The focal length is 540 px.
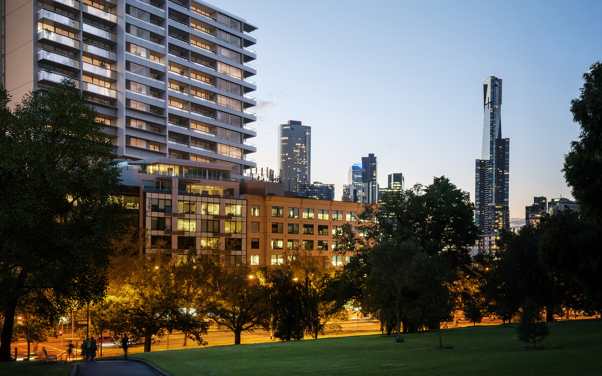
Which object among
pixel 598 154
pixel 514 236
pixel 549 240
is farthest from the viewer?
pixel 514 236

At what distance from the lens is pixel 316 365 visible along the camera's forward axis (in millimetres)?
28859

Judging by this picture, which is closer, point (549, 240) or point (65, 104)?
point (65, 104)

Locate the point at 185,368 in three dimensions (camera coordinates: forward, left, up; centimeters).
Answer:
(2872, 616, -961)

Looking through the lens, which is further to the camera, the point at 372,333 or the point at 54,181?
the point at 372,333

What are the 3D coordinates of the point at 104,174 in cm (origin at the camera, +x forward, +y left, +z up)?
(3406, 1241, 88)

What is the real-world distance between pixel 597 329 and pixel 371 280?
1968 centimetres

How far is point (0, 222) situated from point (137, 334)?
31925 mm

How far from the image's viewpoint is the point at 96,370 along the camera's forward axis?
101ft

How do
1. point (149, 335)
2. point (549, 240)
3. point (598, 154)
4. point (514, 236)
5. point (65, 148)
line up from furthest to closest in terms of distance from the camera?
point (514, 236)
point (149, 335)
point (549, 240)
point (65, 148)
point (598, 154)

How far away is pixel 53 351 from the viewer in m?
70.3

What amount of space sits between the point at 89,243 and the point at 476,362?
76.0 feet

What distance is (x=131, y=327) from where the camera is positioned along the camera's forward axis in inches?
2231

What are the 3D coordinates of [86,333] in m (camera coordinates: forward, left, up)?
(56.00, 22.23, -15.14)

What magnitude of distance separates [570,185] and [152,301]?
139 feet

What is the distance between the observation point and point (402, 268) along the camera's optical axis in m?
45.2

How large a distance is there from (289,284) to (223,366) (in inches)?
1111

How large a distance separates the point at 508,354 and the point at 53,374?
80.5ft

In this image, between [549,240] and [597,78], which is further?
[549,240]

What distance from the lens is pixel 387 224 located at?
62.6 meters

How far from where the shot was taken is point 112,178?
34.8 m

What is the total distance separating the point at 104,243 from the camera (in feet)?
115

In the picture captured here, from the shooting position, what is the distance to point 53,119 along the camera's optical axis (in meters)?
33.0
